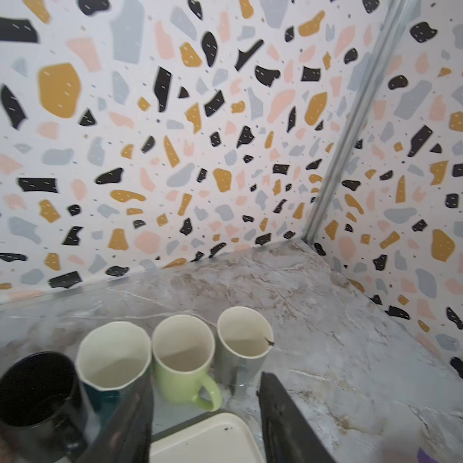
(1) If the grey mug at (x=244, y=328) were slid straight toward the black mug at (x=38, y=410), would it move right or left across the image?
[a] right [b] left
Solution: b
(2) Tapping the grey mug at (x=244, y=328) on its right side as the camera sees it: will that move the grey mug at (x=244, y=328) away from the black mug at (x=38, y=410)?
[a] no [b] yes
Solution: a
